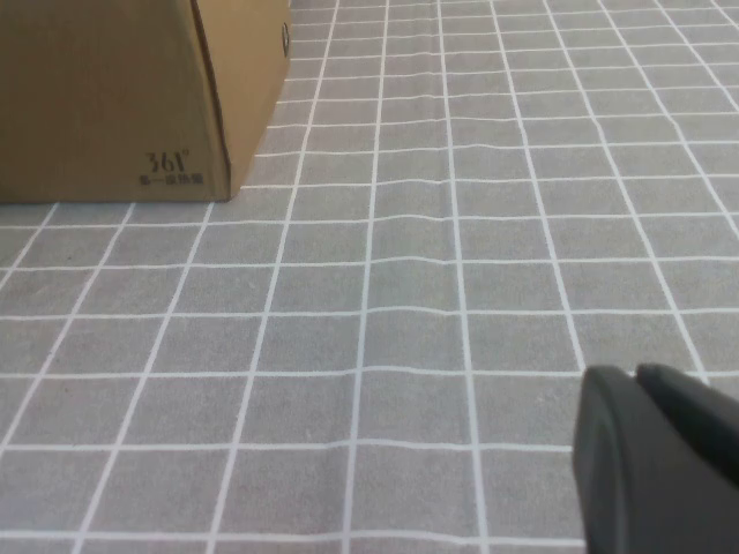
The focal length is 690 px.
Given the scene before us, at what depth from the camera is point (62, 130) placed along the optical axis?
39.1cm

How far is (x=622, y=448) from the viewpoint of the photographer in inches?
3.17

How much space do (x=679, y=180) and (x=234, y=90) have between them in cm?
26.5

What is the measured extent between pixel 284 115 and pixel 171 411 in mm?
274

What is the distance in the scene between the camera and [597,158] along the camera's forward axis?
1.420ft

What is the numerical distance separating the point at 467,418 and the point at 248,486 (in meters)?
0.091

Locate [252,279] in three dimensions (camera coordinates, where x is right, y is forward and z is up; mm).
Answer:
(-56, 361, 3)

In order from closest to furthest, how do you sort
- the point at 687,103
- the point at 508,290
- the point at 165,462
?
the point at 165,462, the point at 508,290, the point at 687,103

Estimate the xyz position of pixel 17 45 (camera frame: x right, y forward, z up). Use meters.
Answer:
(-0.175, 0.358, 0.123)

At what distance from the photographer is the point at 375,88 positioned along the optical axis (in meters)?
0.530

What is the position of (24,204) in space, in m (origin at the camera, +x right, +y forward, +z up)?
(-0.205, 0.429, 0.049)

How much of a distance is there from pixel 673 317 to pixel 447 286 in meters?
0.105

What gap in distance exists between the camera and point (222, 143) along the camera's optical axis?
0.393 m

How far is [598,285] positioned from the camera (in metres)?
0.343

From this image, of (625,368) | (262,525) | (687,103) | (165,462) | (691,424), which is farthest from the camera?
(687,103)

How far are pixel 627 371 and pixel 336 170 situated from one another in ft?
0.726

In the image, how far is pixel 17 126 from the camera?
0.391 metres

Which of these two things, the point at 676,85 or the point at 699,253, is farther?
the point at 676,85

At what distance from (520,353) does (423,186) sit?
0.480ft

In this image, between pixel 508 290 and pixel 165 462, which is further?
pixel 508 290

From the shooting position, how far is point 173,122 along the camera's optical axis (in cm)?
38.3

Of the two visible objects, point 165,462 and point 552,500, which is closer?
point 552,500

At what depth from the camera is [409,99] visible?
1.680 ft
